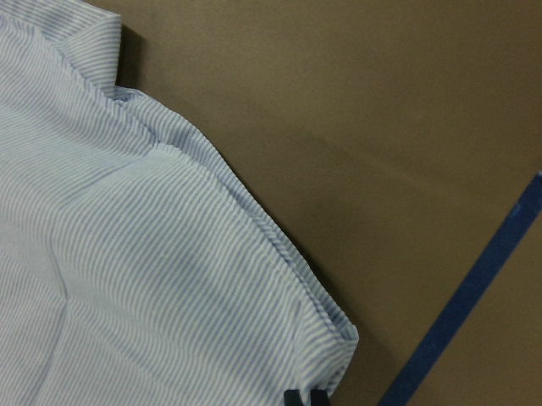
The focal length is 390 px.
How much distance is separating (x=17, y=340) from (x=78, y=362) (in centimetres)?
4.5

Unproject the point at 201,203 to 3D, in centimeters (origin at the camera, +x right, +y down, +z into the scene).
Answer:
(-3.3, 0.1, 18.4)

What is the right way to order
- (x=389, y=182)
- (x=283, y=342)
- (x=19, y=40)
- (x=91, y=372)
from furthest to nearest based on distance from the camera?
(x=19, y=40), (x=91, y=372), (x=389, y=182), (x=283, y=342)

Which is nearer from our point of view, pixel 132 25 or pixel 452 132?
pixel 452 132

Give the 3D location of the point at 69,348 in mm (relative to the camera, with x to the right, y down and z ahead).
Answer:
(-111, 80, 213)

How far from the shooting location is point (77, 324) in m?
0.211

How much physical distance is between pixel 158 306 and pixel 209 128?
0.313ft

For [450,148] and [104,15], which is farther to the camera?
[104,15]

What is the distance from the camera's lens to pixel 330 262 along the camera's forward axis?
0.193 meters

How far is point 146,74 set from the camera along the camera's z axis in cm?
22.3

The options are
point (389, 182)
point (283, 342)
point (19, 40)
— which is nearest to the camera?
point (283, 342)

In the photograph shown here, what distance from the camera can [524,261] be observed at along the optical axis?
170 mm

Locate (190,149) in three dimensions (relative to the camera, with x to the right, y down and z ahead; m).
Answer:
(-0.044, -0.028, 0.208)

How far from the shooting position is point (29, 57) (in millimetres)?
225

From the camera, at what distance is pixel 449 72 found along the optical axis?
17.9 centimetres

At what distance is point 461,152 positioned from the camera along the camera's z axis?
0.177m

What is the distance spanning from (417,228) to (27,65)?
0.232 metres

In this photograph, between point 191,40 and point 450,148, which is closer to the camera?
point 450,148

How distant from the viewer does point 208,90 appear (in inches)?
8.35

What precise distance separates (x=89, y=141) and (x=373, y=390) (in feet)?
0.628

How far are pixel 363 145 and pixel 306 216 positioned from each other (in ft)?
0.147

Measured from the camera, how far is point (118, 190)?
0.184 m

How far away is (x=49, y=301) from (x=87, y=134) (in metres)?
0.096
